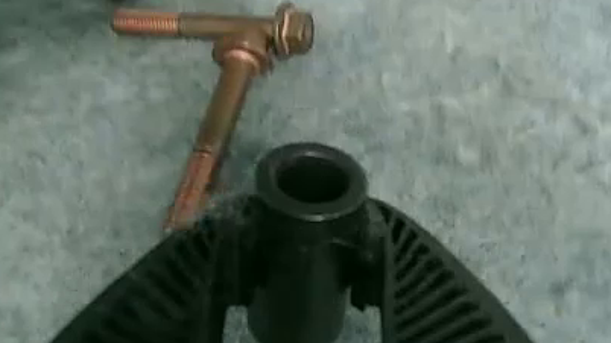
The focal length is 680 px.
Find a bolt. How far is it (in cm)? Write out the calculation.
Pixel: (288, 31)
Endpoints: (116, 30), (313, 30)
Apparent size = 313 - 116 = 197 px
Actual size ~ 7.3 cm
Depth = focal length * actual size / apparent size = 680 * 7.3 / 197 = 25.2 cm
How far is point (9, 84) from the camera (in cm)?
24.0
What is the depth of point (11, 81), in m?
0.240
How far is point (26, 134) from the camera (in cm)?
22.5
